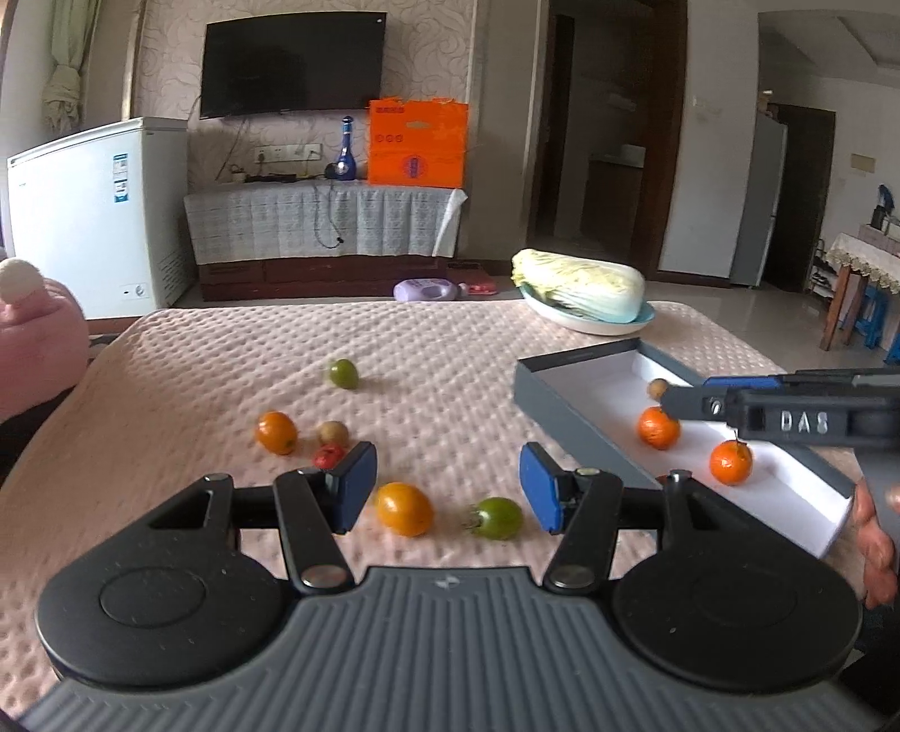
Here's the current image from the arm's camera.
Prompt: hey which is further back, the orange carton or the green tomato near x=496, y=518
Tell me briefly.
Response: The orange carton is the farther one.

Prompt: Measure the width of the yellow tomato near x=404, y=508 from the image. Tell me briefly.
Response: 0.037 m wide.

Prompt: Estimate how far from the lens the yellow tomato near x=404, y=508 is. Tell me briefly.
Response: I'd estimate 0.237 m.

